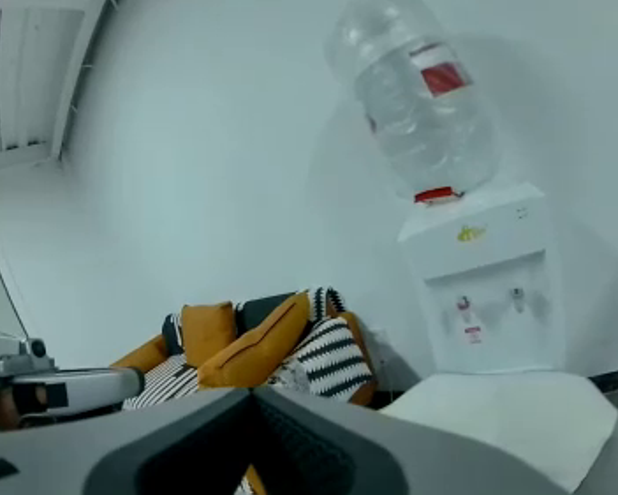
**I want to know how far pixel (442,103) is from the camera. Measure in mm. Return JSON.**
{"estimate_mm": 470}

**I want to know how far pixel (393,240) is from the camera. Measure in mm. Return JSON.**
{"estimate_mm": 908}

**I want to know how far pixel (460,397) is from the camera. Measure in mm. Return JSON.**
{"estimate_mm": 487}

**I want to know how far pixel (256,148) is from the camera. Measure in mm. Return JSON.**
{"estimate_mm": 1041}

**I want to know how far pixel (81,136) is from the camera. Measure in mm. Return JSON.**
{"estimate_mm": 1842}

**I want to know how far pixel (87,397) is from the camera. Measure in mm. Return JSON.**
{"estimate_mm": 137}

